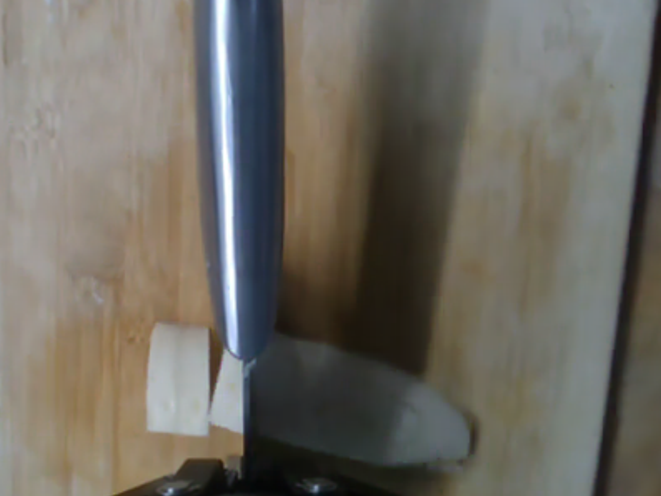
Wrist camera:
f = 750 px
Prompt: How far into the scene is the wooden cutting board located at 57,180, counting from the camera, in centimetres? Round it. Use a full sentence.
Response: The wooden cutting board located at 57,180 sits 25 centimetres from the camera.

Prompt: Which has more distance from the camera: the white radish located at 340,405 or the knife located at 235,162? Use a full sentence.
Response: Given the knife located at 235,162 and the white radish located at 340,405, the farther one from the lens is the white radish.

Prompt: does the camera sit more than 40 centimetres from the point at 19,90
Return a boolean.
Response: false

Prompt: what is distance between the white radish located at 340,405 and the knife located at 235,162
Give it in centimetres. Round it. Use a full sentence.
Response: Measured point to point, the white radish located at 340,405 and the knife located at 235,162 are 15 centimetres apart.

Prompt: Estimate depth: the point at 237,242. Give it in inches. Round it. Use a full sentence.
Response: Looking through the camera, the point at 237,242 is about 6 inches away.

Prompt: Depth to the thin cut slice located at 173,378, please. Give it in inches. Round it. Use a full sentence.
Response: The distance from the camera to the thin cut slice located at 173,378 is 10 inches.

